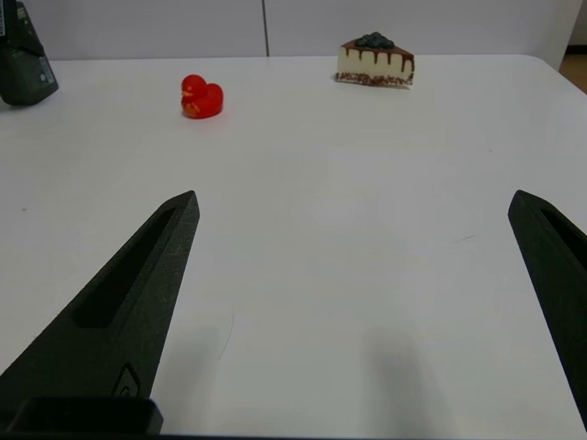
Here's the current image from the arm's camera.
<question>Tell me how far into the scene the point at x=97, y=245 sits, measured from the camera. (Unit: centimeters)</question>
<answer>31.0 centimeters</answer>
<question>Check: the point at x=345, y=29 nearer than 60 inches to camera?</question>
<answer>Yes</answer>
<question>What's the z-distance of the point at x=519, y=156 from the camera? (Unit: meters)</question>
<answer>0.379 meters</answer>
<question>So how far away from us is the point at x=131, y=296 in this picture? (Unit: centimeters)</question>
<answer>9.2 centimeters</answer>
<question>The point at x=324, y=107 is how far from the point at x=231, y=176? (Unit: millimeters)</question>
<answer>173 millimeters</answer>
